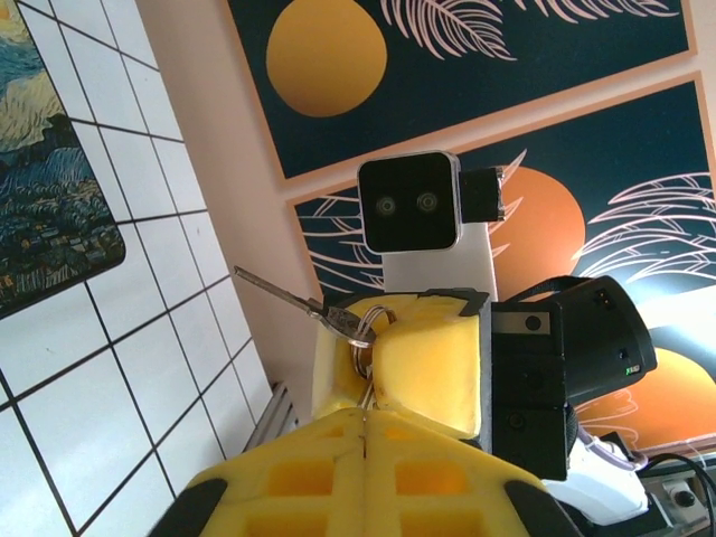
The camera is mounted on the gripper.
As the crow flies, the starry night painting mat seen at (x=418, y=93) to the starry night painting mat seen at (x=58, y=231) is 55 cm.
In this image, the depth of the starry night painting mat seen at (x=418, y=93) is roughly 66 cm.
